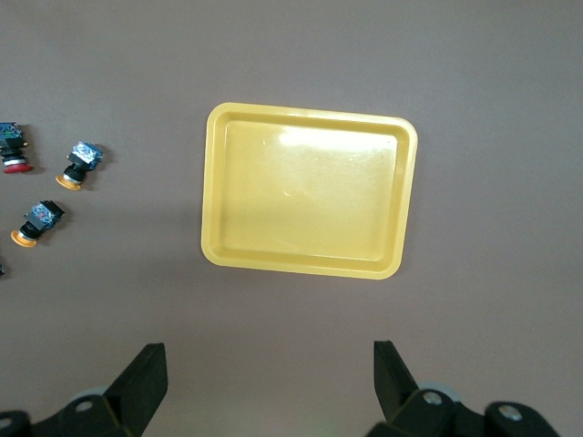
The point at (391, 199) sits 593 mm from the camera.
Seen from the camera, the point at (230, 309) lies at a depth of 630 mm.
The point at (103, 248) is at a depth of 618 mm.
The camera depth at the point at (557, 132) is 572 mm.
Seen from the camera, the point at (325, 264) lies at a depth of 596 mm.
The point at (391, 199) and the point at (73, 122) sit about 549 mm from each other.
From where the picture was taken, the point at (71, 119) is about 585 mm away.
